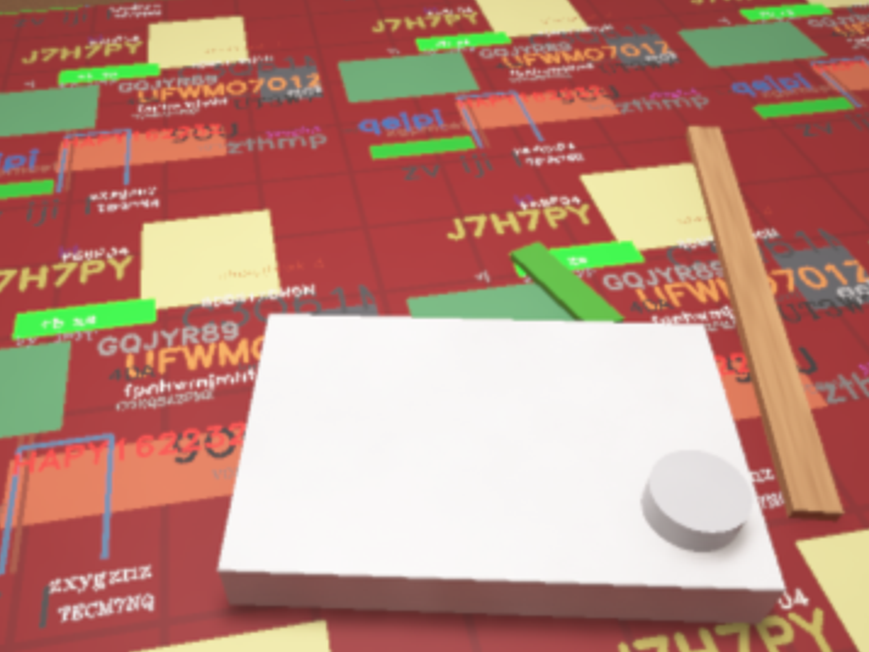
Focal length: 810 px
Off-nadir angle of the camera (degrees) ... 47 deg
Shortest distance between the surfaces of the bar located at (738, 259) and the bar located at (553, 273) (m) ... 0.049 m
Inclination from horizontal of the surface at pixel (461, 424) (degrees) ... 0 deg
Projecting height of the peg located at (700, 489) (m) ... 0.012 m
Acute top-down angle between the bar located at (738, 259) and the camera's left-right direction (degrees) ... 87 deg
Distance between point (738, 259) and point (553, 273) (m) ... 0.086 m
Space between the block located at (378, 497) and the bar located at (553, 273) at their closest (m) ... 0.014 m
